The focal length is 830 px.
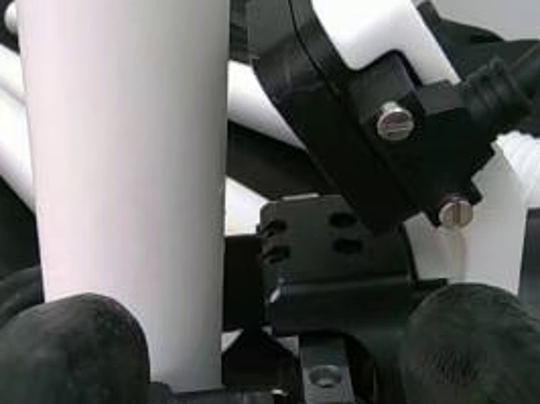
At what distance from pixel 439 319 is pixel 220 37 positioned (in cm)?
7.4

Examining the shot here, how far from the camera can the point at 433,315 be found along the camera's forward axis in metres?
0.10

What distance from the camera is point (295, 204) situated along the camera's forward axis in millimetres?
188

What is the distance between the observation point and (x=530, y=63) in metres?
0.15

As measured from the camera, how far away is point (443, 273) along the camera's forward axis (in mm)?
165

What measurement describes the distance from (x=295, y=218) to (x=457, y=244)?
0.04 meters

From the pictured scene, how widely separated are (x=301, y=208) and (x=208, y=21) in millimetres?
56

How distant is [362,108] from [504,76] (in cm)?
2.5

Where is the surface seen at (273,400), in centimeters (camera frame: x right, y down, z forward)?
(0.1, 3.8, 15.7)

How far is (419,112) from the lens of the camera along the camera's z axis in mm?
142

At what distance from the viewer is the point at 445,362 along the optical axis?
0.09 meters

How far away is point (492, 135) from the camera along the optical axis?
0.479 ft

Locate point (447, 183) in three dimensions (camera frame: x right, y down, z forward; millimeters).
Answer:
(32, -3, 151)

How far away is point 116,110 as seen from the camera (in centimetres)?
14.5

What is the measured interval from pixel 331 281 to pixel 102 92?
5.8 cm

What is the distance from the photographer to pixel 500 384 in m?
0.08

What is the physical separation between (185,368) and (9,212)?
0.688ft

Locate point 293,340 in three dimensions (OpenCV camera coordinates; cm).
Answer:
(0.5, 2.9, 16.9)
